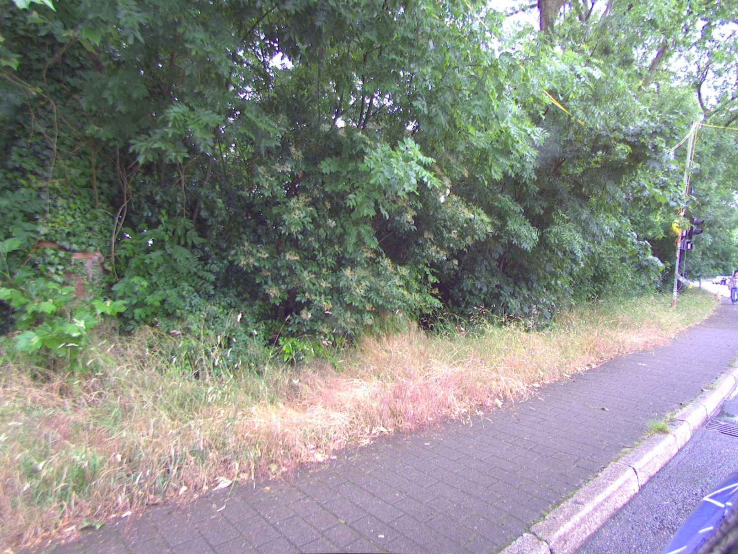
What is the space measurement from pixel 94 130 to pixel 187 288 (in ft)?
5.79

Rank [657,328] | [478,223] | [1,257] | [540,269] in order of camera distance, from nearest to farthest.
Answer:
[1,257] → [478,223] → [540,269] → [657,328]

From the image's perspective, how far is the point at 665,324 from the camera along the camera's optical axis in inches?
416

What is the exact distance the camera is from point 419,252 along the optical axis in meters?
6.04

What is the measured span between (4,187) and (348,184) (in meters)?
2.91

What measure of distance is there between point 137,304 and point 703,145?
1796cm

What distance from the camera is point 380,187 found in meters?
3.90

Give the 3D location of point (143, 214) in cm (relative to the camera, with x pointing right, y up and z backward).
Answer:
(-213, 57, -425)

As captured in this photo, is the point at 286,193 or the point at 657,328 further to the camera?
the point at 657,328

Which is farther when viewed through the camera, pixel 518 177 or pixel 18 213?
pixel 518 177

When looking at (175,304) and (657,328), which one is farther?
(657,328)

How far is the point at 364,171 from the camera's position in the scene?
12.9 feet

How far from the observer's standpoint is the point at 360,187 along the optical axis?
156 inches

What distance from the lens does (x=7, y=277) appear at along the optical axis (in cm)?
332

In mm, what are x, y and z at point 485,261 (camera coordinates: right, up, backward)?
(1973, 265, -7881)

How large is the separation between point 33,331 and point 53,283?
927 millimetres

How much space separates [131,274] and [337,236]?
2.15m

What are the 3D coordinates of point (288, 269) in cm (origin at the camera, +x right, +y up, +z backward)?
(-85, 7, -477)

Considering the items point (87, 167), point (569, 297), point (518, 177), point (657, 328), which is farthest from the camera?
point (569, 297)

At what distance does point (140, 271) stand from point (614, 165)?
6908 millimetres

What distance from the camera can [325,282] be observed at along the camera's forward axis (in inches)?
191

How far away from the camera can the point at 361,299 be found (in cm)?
532

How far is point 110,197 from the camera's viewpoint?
4635 mm
